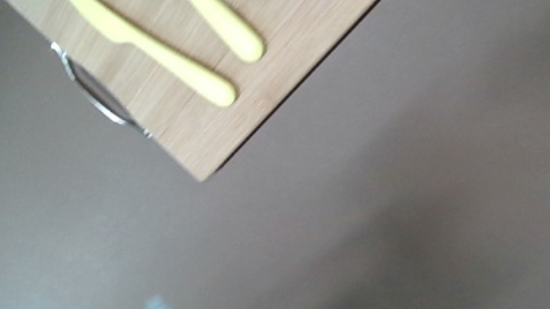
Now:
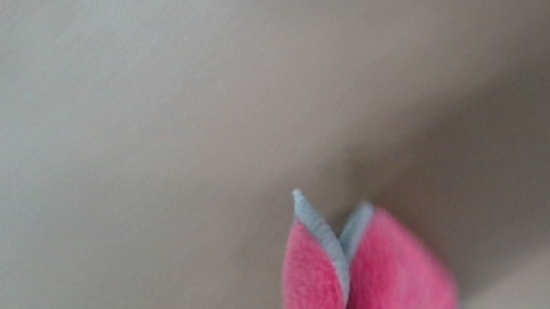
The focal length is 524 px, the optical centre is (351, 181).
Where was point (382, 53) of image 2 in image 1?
[439, 118]
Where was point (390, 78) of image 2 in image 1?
[445, 128]
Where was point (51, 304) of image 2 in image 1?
[303, 236]
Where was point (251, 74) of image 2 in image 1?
[385, 130]
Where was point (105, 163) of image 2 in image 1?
[326, 171]
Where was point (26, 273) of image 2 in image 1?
[292, 221]
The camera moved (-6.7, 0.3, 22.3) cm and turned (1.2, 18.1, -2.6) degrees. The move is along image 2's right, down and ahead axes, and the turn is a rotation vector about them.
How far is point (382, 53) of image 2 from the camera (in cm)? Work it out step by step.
Match in image 1: (439, 118)
Lens distortion: small
Corrected for the turn = (439, 118) rotated by (-1.2, -18.1, 2.6) degrees = (275, 130)
Disparity in x = 275 - 382 = -107 px
Pixels from centre = 275 - 351 = -76 px
Depth = (focal length * move right - pixels from centre * move ahead) / disparity = (524 * (-6.7) - (-76) * 22.3) / (-107) = (-3510.8 - (-1694.8)) / (-107) = -1816 / (-107) = 17.0 cm
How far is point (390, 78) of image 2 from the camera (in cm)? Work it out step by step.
Match in image 1: (445, 128)
Lens distortion: small
Corrected for the turn = (445, 128) rotated by (-1.2, -18.1, 2.6) degrees = (280, 140)
Disparity in x = 280 - 390 = -110 px
Pixels from centre = 280 - 351 = -71 px
Depth = (focal length * move right - pixels from centre * move ahead) / disparity = (524 * (-6.7) - (-71) * 22.3) / (-110) = (-3510.8 - (-1583.3)) / (-110) = -1927.5 / (-110) = 17.5 cm
